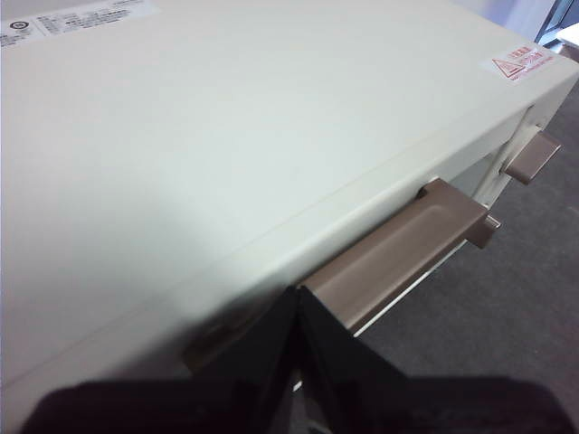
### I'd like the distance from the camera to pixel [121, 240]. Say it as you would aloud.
Thirteen centimetres.

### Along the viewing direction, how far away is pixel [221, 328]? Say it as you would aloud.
Twelve centimetres.

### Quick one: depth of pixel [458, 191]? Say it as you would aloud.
Eighteen centimetres.

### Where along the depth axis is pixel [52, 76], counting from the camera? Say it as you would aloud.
Eighteen centimetres.

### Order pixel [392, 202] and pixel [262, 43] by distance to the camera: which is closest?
Pixel [392, 202].

